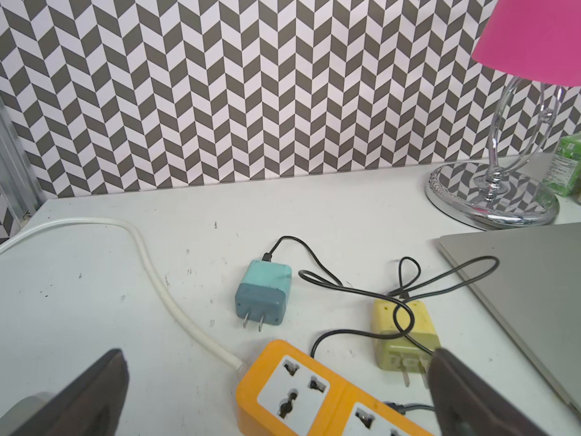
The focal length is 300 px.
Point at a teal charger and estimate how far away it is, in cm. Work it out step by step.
Location: (265, 285)
Opposite edges: (237, 290), (287, 300)
Size in the image = √((287 − 237)² + (300 − 290)²) = 51 px
Real size ≈ 4.2 cm
Depth = focal length × real size / size in the image = 300 × 4.2 / 51 = 24.7 cm
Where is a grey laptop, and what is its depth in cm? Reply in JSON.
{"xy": [572, 292], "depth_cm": 25.7}
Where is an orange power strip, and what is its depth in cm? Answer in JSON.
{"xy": [295, 399], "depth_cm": 17.4}
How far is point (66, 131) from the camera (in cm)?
43.4
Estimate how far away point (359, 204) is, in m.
0.402
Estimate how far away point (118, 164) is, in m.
0.464
